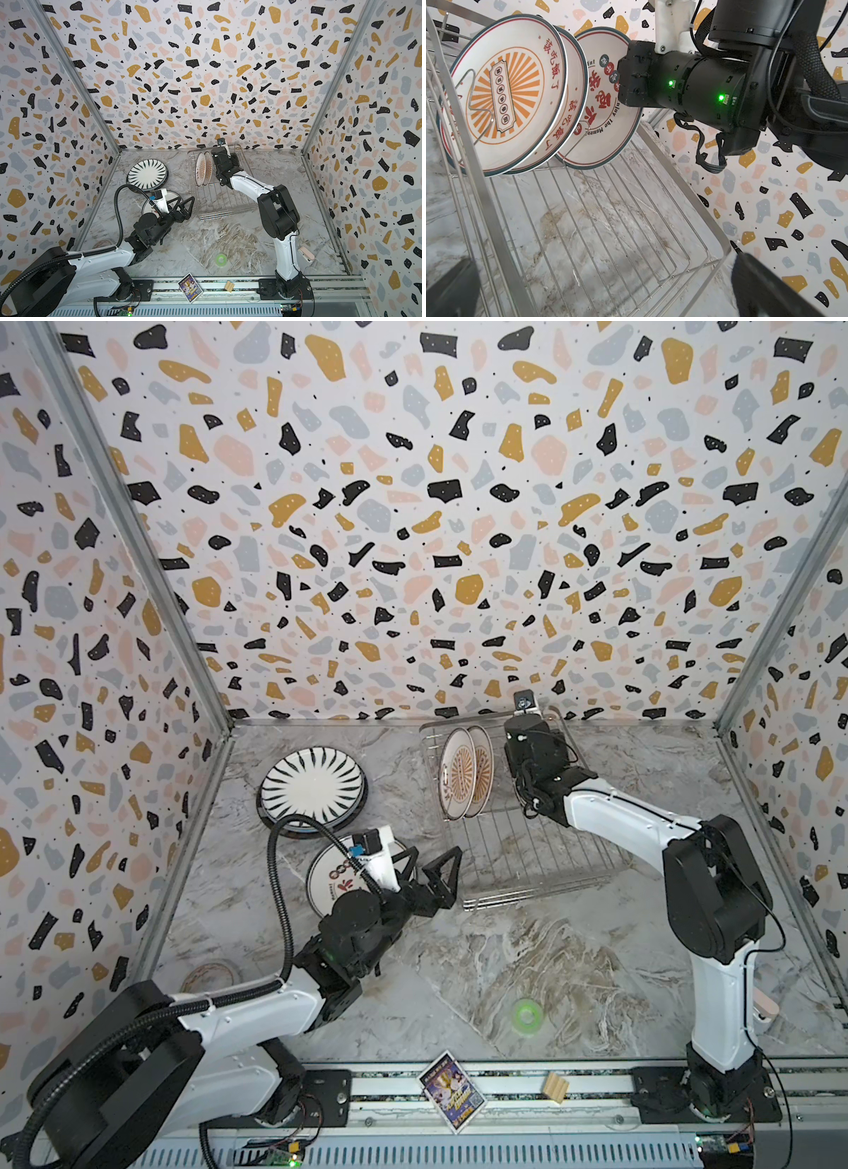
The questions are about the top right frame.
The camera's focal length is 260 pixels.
The along-axis distance from the fingertips to the lettered plate located at (600, 121) works out to 29 centimeters.
